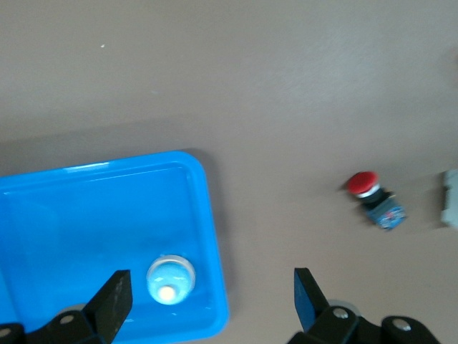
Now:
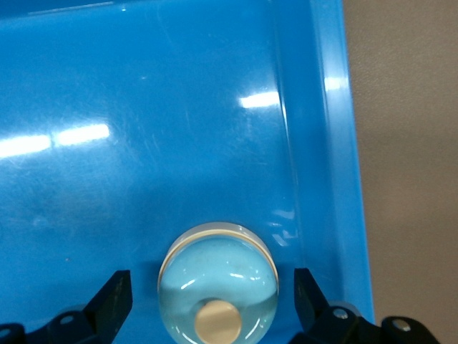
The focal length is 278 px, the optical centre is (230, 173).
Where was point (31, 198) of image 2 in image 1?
[97, 247]
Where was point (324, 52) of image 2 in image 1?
[202, 203]
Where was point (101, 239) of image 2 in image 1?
[126, 262]
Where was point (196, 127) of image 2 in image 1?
[161, 219]
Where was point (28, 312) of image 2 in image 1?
[98, 289]
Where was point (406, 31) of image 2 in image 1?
[245, 179]
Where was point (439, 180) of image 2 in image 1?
[263, 236]
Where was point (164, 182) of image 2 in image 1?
[150, 240]
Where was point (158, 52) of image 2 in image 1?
[144, 191]
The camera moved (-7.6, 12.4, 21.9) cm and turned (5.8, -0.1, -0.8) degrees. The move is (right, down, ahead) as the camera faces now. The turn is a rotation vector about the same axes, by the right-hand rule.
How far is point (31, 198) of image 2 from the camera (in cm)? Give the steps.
In image 1: (97, 247)
Lens distortion: small
Without the rotation = (97, 247) rotated by (-5.8, 0.1, 0.8) degrees = (92, 276)
Shift in y = 276 - 198 = 78 px
Pixels from centre = 276 - 173 = 103 px
Depth = (focal length * move down - pixels from centre * move ahead) / shift = (278 * 12.4 - 103 * 21.9) / 78 = (3447.2 - 2255.7) / 78 = 1191.5 / 78 = 15.3 cm
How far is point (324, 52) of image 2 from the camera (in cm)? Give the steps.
In image 1: (202, 203)
Lens distortion: small
Without the rotation = (202, 203) rotated by (-5.8, 0.1, 0.8) degrees = (201, 231)
Shift in y = 231 - 52 = 179 px
Pixels from centre = 231 - 173 = 58 px
Depth = (focal length * move down - pixels from centre * move ahead) / shift = (278 * 12.4 - 58 * 21.9) / 179 = (3447.2 - 1270.2) / 179 = 2177 / 179 = 12.2 cm
